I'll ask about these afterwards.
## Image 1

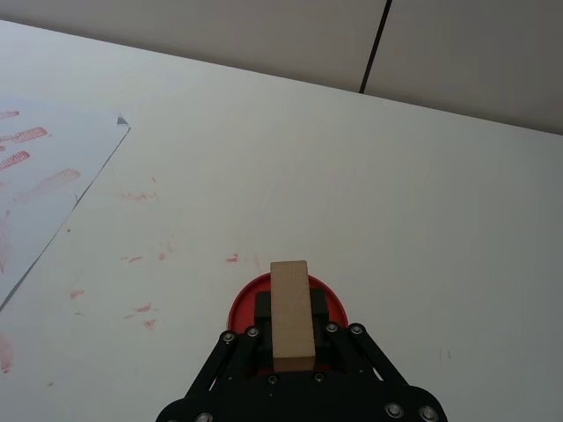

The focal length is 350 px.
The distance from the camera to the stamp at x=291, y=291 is 15 centimetres.
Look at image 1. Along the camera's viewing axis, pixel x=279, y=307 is 15 centimetres out.
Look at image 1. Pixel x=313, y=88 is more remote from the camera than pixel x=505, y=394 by 16 centimetres.
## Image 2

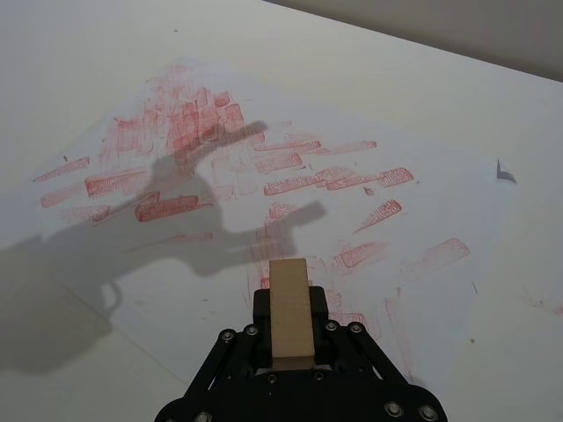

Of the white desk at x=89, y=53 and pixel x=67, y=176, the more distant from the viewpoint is the white desk at x=89, y=53.
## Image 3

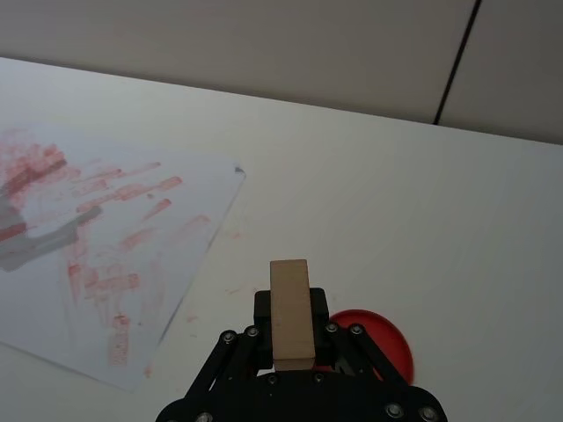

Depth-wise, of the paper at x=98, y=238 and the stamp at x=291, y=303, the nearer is the stamp.
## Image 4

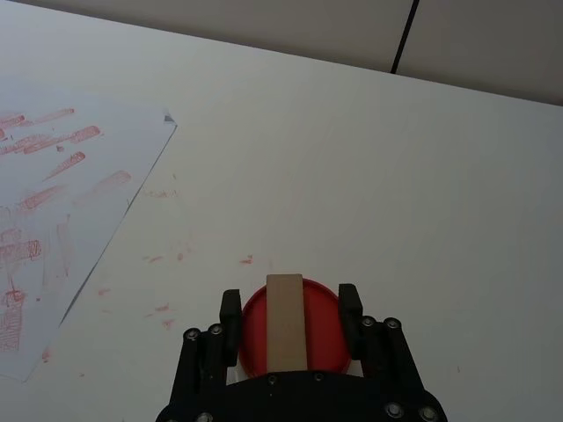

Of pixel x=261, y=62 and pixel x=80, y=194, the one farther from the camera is pixel x=261, y=62.
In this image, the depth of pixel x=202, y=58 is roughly 34 centimetres.
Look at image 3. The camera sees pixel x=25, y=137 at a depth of 40 centimetres.
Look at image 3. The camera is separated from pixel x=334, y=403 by 10 centimetres.
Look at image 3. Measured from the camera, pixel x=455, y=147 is 34 centimetres away.
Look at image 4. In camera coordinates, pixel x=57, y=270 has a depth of 22 centimetres.
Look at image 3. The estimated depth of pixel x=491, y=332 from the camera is 23 centimetres.
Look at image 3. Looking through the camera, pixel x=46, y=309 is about 27 centimetres away.
